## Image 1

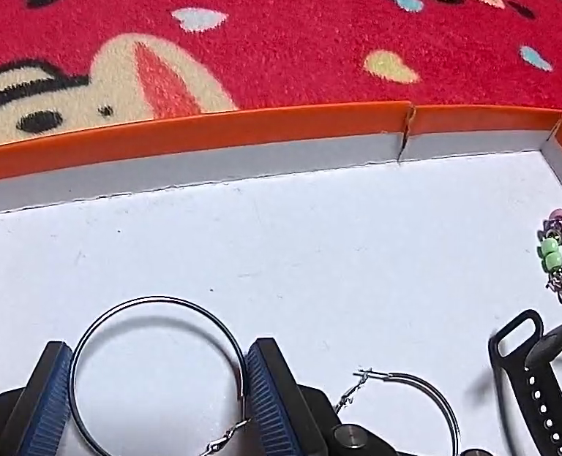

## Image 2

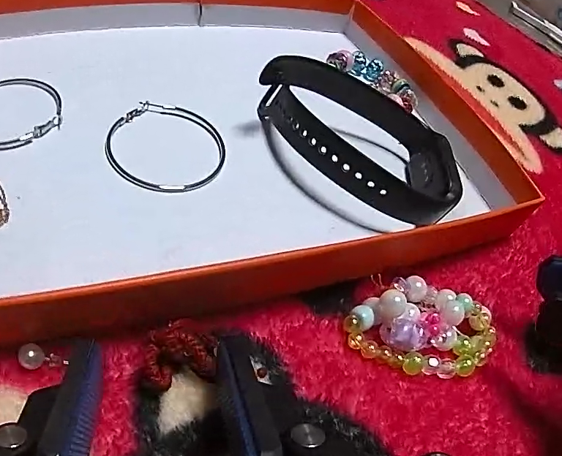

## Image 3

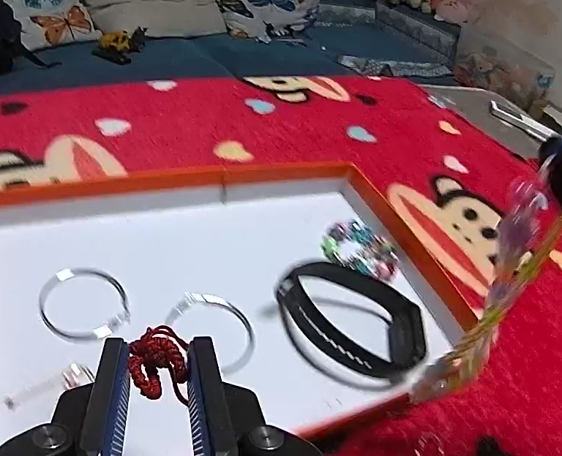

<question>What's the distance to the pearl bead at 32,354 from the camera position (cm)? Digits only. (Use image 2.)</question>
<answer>10.9</answer>
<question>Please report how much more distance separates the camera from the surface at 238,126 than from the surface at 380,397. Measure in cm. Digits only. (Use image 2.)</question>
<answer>6.3</answer>
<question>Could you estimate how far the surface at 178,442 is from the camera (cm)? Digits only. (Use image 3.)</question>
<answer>19.3</answer>
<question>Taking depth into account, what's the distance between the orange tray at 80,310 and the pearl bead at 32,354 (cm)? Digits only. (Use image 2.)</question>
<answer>2.3</answer>
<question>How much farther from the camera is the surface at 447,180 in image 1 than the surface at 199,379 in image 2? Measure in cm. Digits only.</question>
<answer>6.9</answer>
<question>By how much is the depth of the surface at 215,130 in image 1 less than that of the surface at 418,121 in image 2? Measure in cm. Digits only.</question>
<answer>6.0</answer>
